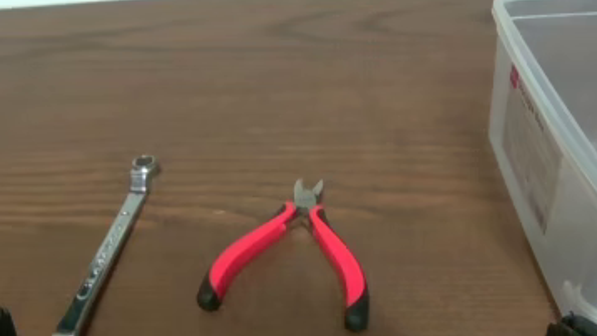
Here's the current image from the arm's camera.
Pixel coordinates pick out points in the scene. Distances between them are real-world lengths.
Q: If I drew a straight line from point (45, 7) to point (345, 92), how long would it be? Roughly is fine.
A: I get 39 centimeters.
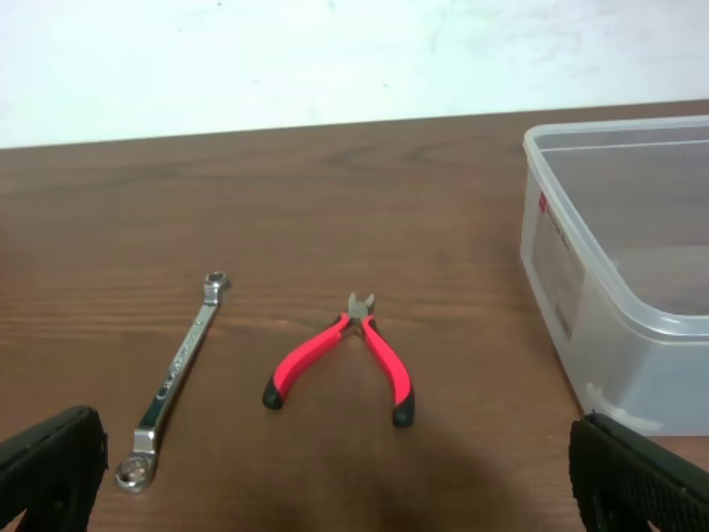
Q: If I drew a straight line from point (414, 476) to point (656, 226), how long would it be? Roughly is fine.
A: I get 27 centimeters.
